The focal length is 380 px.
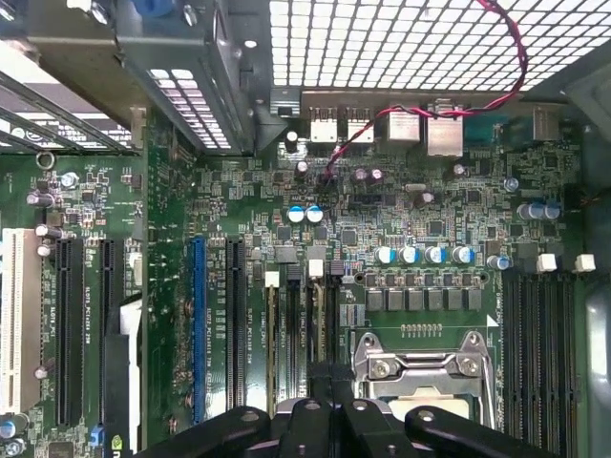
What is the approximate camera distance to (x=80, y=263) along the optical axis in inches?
7.36

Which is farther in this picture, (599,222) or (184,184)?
(599,222)

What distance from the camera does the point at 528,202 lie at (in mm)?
202

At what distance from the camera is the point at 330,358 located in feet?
0.629

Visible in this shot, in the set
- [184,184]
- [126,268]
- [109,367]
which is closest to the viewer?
[109,367]

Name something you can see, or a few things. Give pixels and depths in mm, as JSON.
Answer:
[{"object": "socket", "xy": [420, 367], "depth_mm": 192}]

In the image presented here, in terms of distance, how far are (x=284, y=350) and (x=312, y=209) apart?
7.3cm

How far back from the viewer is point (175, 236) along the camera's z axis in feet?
0.490

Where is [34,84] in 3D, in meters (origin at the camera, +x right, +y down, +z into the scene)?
(-0.081, -0.045, 0.113)

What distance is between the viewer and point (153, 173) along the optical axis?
0.418 feet

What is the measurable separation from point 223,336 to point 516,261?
15.4 cm

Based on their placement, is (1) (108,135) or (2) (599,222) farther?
(2) (599,222)

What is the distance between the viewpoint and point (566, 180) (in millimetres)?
204

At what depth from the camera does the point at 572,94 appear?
0.156 meters

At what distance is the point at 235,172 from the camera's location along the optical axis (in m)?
0.195

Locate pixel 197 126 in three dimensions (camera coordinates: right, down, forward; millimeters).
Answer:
(-41, -42, 146)

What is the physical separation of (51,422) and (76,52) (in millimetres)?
183

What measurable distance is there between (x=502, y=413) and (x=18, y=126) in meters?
0.262
